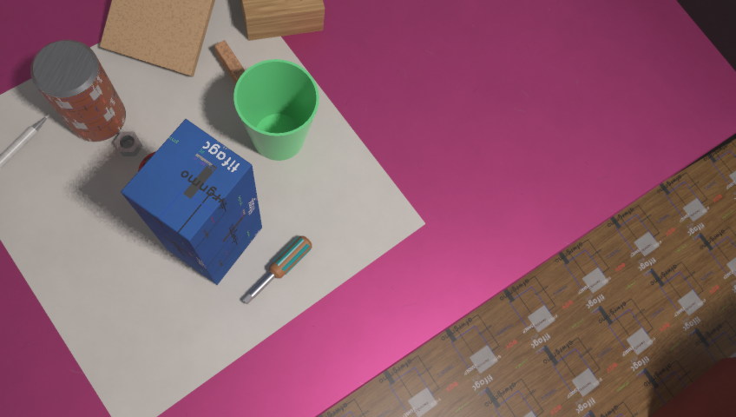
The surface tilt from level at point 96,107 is 90°.
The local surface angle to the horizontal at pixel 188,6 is 24°.
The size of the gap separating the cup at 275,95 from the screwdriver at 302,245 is 0.097 m.
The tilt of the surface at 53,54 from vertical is 90°.
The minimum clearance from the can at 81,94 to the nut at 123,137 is 0.006 m.
